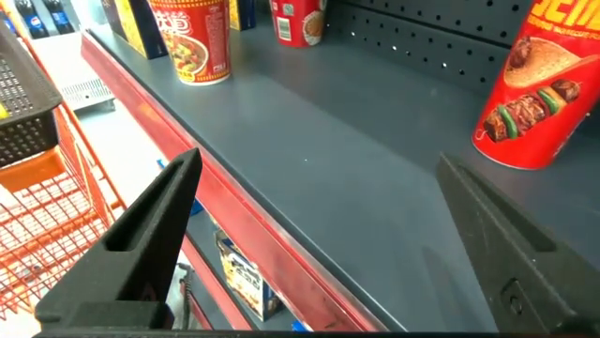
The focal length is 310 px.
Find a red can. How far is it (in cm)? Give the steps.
Location: (192, 20)
Edge pixels: (165, 42), (228, 41)
Apparent size = √((228 − 165)² + (42 − 41)²) = 63 px
Actual size ≈ 6.9 cm
Distance from the camera = focal length × actual size / apparent size = 310 × 6.9 / 63 = 34.0 cm
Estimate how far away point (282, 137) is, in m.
0.310
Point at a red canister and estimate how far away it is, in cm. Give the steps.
Location: (298, 14)
Edge pixels: (274, 23), (323, 23)
Apparent size = 323 − 274 = 49 px
Actual size ≈ 7.4 cm
Distance from the camera = focal length × actual size / apparent size = 310 × 7.4 / 49 = 46.8 cm
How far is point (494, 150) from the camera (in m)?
0.278
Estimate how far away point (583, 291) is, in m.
0.069
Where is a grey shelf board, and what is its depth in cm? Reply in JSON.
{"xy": [328, 126], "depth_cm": 32.3}
